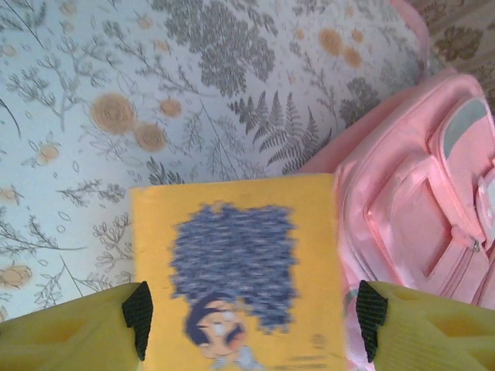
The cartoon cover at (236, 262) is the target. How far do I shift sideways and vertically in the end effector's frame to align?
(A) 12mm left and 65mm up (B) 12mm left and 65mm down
(B) 12mm left and 65mm down
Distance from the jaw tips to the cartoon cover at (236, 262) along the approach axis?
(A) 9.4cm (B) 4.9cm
(A) 9.4cm
